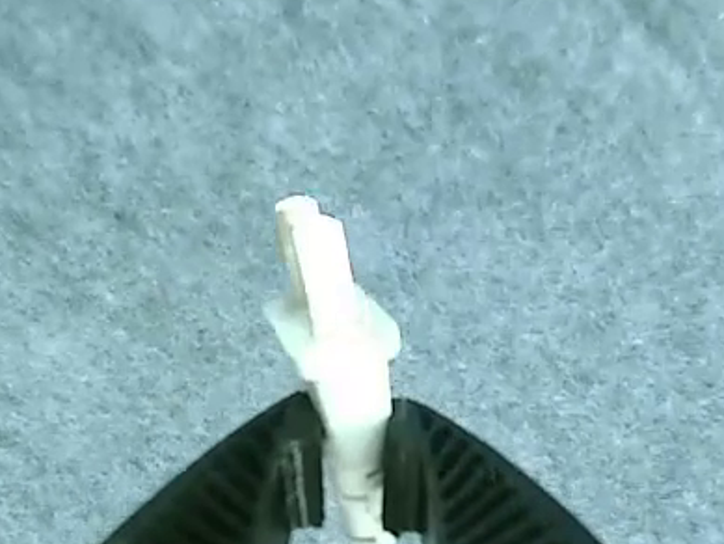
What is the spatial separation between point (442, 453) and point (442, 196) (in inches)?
3.66

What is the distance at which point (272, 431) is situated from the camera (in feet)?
0.376

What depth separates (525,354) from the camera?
21.0cm

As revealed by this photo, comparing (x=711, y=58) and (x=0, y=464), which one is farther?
(x=0, y=464)

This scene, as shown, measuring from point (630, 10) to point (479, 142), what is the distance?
42 millimetres

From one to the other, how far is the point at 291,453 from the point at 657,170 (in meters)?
0.116

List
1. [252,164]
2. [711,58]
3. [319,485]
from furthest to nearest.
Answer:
1. [252,164]
2. [711,58]
3. [319,485]

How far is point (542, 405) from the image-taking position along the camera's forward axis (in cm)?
21.6

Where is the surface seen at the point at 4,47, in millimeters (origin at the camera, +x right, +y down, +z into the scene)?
(-79, -50, 191)

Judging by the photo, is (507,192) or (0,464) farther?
(0,464)

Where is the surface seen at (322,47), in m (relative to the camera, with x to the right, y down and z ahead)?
(-0.008, -0.049, 0.182)

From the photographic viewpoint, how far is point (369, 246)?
0.202 meters

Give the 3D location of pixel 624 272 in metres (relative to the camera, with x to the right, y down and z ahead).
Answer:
(0.063, 0.000, 0.197)

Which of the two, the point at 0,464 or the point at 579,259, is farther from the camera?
the point at 0,464

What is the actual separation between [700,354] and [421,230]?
7.7 centimetres

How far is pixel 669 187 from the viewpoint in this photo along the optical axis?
18.7 cm

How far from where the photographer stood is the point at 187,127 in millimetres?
195

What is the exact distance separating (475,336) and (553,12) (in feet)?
0.263

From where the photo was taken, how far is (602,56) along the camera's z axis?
0.176 metres

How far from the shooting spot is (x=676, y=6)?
0.170 meters

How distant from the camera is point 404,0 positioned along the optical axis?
176 mm

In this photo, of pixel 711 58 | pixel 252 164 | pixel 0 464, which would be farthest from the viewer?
pixel 0 464

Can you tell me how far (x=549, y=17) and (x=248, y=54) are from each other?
0.215 ft
